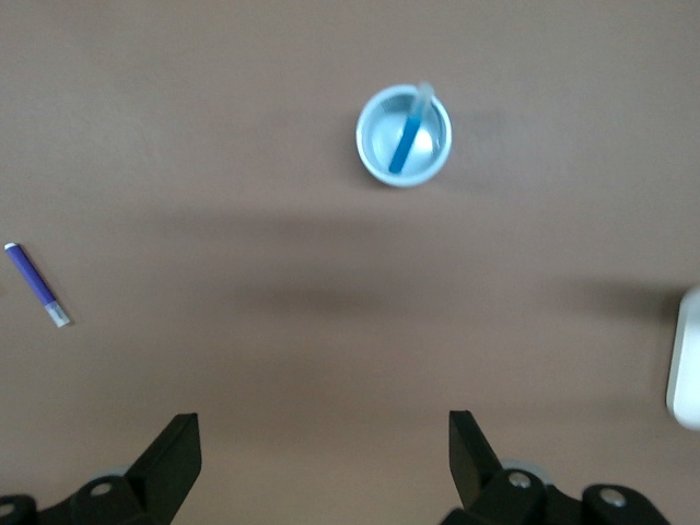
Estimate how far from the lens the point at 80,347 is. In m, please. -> 0.608 m
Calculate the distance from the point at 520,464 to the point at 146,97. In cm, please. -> 67.3 cm
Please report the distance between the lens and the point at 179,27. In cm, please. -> 49.8 cm
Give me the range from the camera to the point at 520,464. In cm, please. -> 55.7 cm
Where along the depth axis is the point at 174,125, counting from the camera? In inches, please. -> 20.6 in
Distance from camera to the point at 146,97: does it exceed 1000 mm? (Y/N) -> N
